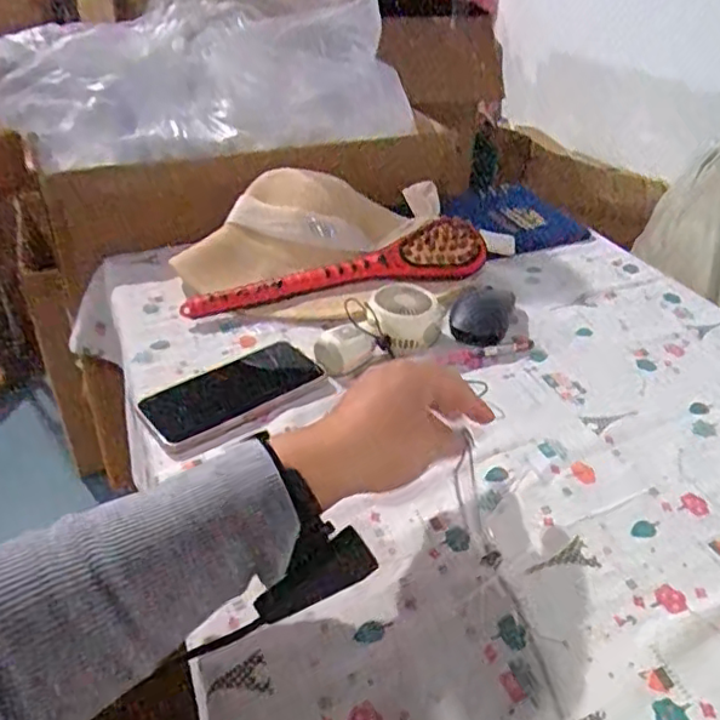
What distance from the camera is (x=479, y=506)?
1.633 ft

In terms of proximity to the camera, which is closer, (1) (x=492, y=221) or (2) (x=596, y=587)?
(2) (x=596, y=587)

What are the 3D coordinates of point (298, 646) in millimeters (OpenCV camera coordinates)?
(-37, 171, 413)

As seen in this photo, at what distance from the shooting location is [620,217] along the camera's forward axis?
1.653 m

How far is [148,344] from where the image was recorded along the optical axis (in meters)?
0.695

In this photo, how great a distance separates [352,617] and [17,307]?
1.690m

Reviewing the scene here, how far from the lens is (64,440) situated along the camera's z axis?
205.4 centimetres

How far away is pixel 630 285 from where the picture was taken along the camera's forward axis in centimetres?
79.9

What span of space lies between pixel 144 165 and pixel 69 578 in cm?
69.0

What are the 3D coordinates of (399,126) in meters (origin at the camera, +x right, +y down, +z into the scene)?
(0.056, -0.334, 0.990)

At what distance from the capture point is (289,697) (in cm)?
38.7

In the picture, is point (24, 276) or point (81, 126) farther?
point (24, 276)

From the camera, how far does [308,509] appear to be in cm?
38.2

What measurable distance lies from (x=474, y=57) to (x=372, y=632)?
1.327 metres

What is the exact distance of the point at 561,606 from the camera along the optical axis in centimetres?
43.4

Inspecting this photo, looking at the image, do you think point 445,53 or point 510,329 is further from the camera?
point 445,53

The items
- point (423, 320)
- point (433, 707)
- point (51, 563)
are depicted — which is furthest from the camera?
point (423, 320)

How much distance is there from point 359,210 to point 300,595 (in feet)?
1.895

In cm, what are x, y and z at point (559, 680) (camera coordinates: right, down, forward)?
(11.4, 18.3, 39.5)

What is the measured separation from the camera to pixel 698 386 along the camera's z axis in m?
0.635

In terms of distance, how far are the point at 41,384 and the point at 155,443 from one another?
1.683 meters

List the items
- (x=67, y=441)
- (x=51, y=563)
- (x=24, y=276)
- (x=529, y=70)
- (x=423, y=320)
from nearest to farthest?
(x=51, y=563)
(x=423, y=320)
(x=24, y=276)
(x=67, y=441)
(x=529, y=70)

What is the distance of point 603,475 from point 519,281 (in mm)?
324
